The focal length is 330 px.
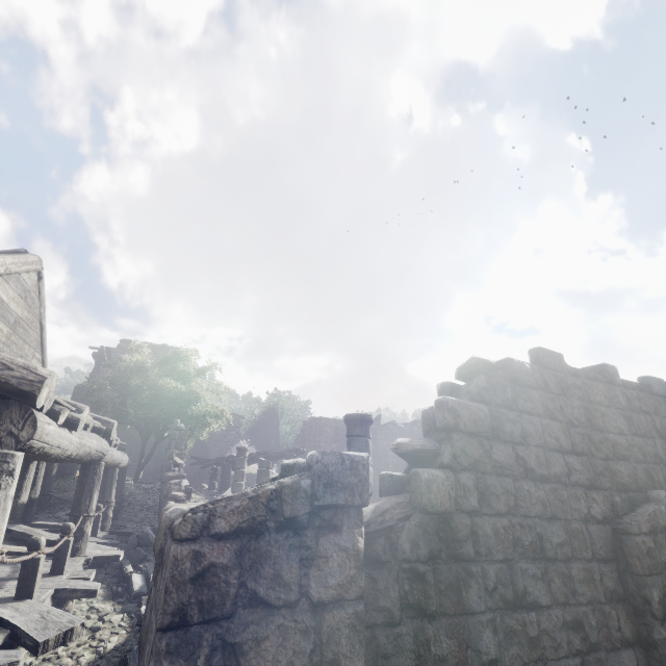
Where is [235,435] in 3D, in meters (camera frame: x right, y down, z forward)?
(-8.06, 8.49, 27.58)

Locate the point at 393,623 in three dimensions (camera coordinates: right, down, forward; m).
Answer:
(0.50, 2.40, 2.75)

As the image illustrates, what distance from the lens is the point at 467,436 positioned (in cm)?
388

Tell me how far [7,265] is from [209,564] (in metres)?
8.11

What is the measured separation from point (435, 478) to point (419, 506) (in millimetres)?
313

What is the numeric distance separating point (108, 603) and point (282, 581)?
7.65m

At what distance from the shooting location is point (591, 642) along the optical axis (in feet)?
11.9

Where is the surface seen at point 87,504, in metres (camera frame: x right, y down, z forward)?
(-5.17, 3.61, 7.03)

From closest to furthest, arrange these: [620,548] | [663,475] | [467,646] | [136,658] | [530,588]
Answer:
[136,658] < [467,646] < [530,588] < [620,548] < [663,475]

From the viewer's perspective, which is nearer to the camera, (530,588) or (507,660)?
(507,660)

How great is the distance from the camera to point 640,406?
589cm

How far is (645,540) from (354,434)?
14.1 feet

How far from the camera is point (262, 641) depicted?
2051 mm

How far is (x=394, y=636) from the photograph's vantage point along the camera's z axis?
2715mm

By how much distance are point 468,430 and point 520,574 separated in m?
1.52

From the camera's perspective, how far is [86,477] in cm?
717

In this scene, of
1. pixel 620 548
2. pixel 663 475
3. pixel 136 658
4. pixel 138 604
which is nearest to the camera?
pixel 136 658

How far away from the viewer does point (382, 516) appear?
3.12 m

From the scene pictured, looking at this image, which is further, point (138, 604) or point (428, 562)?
point (138, 604)

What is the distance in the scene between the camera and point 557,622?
11.5 ft

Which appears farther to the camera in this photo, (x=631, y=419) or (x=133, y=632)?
(x=133, y=632)

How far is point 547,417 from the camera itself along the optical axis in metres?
4.66

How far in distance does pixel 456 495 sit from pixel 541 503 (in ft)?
4.54
